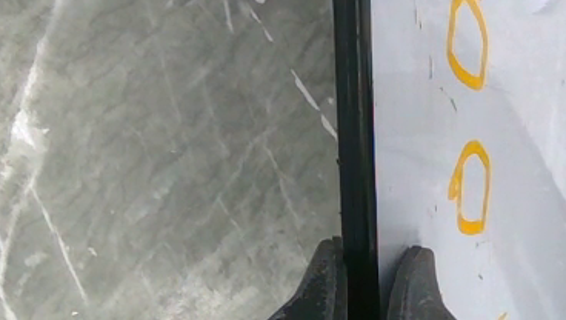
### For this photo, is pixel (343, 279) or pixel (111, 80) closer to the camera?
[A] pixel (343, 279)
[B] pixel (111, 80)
A

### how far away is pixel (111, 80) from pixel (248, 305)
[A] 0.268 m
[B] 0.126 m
B

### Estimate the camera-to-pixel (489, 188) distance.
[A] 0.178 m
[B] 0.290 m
A

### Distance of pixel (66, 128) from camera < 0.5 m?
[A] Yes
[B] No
A

